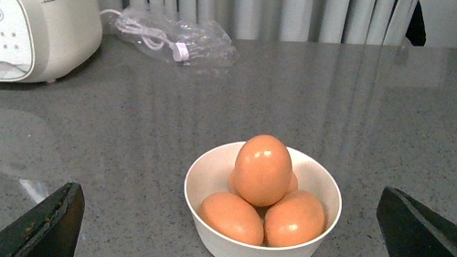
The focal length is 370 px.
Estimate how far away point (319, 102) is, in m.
0.496
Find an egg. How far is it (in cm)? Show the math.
Location: (224, 210)
Opposite edges: (203, 201), (263, 231)
Size in pixels = √((263 - 203)² + (231 - 201)²) = 67 px
Real size ≈ 5.0 cm
Depth = focal length · real size / size in pixels = 370 · 5.0 / 67 = 27.6 cm
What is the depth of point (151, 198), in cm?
33.3
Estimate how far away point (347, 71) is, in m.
0.589
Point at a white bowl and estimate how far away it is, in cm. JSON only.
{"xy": [207, 176], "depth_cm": 31.4}
